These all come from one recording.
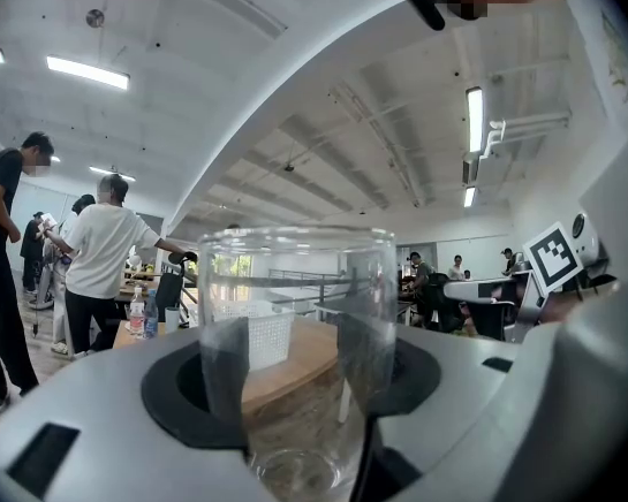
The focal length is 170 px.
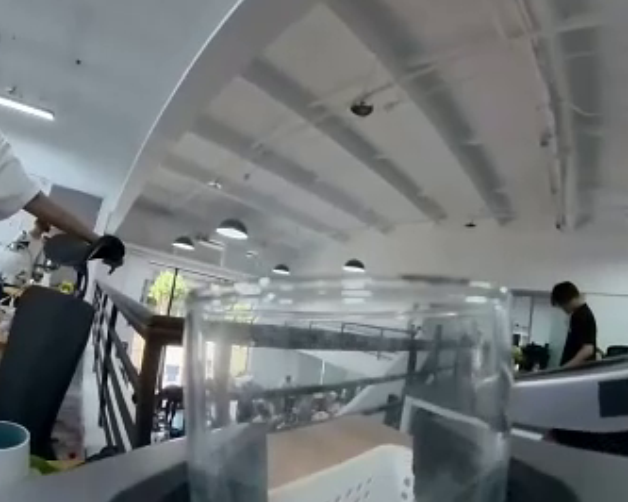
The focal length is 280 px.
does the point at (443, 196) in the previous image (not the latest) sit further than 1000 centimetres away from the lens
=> no
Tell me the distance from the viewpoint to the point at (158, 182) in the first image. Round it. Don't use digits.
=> three hundred eighty-nine centimetres
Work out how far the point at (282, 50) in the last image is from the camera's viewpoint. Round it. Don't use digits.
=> two hundred eighty-six centimetres
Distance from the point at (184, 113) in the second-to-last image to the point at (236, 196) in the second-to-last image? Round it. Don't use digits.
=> three hundred forty-one centimetres
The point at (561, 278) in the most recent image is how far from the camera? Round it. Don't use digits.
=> four hundred thirty-six centimetres
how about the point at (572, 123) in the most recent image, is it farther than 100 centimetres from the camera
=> yes
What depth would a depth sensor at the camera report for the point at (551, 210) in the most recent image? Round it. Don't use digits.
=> four hundred forty-two centimetres
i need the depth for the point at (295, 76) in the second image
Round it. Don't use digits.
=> three hundred twenty-four centimetres
